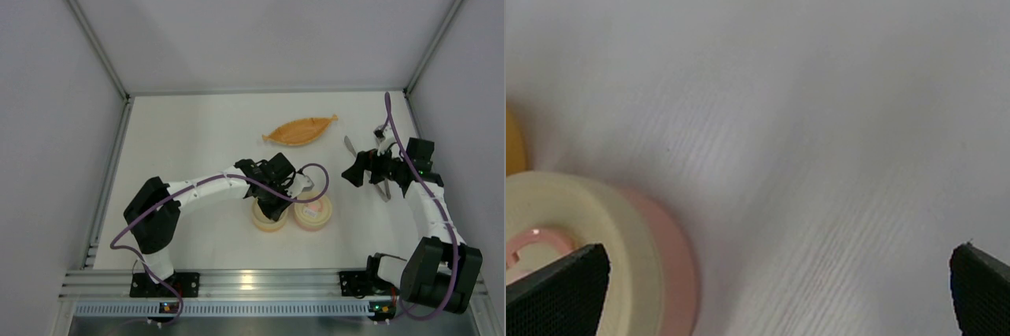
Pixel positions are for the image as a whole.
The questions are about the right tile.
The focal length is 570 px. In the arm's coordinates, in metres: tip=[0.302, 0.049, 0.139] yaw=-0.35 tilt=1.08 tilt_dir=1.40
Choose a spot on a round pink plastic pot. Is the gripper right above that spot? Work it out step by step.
Round pink plastic pot: pixel (543, 218)
Going straight down, the gripper lands at: (865, 268)
Gap right in the image ≈ -0.137 m
Gap up in the image ≈ 0.021 m
Image right, in the arm's axes = (cos(yaw), sin(yaw)) = (cos(-0.35), sin(-0.35)) = (0.939, -0.343)
Image up, in the arm's axes = (-sin(yaw), cos(yaw)) = (0.343, 0.939)
Move = gap right × image right + gap up × image up = -0.137 × (0.939, -0.343) + 0.021 × (0.343, 0.939) = (-0.121, 0.067) m
Target = tip + move = (0.302, 0.049) + (-0.121, 0.067) = (0.181, 0.116) m
Distance to move = √((-0.121)² + 0.067²) = 0.138 m
Lined up (within 0.02 m)? 0.138 ≥ 0.02, so no
